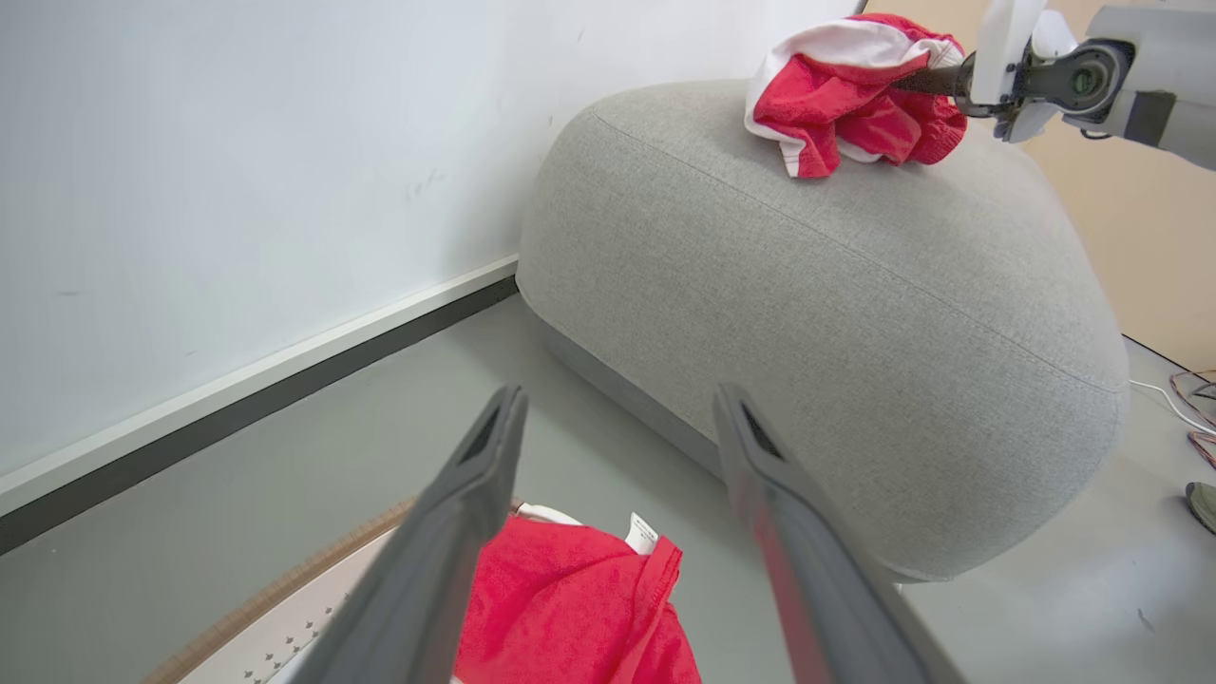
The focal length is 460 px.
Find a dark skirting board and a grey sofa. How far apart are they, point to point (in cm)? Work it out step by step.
Dark skirting board: pixel (287, 391), depth: about 48.8 cm
Grey sofa: pixel (826, 284), depth: about 35.9 cm
Difference in the image plane: about 52.3 cm
Depth difference = 48.8 - 35.9 = 12.9 cm
Distance = sqrt(difference in the image plane^2 + depth difference^2) = sqrt(52.3^2 + 12.9^2) = 53.9 cm
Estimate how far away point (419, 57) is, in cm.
40.7
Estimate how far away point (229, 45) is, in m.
0.294
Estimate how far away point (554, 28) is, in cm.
50.9
